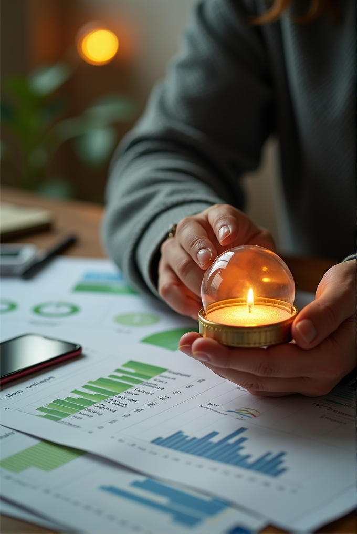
the glowing orange lamp at pixel <248, 298> z distance from camera (cm) = 66
distance from camera to the glass dome (cm) = 67
direct distance the glowing orange lamp at pixel <248, 298>–the glass dome at pixel <247, 277> (cm) = 2
the surface at <23, 309> observed depth (cm) = 90
camera-to-surface at <73, 386> distance (cm) = 71
depth to the surface at <259, 398> (cm) = 68
